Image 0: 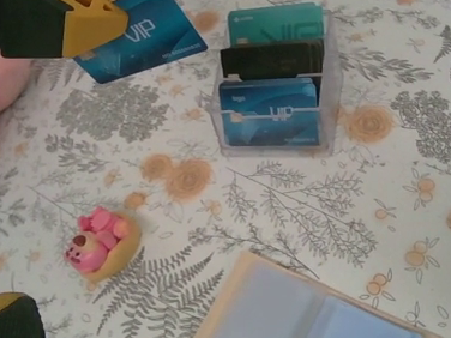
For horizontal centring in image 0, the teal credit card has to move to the left.
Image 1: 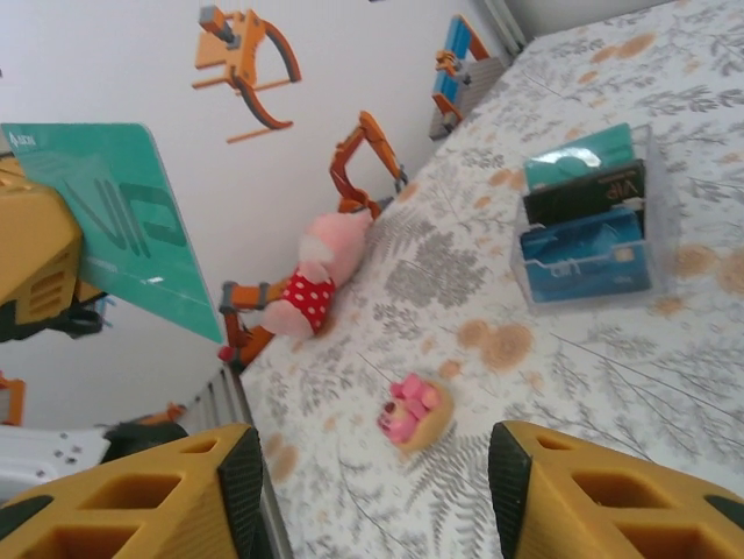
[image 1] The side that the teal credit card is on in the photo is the right.
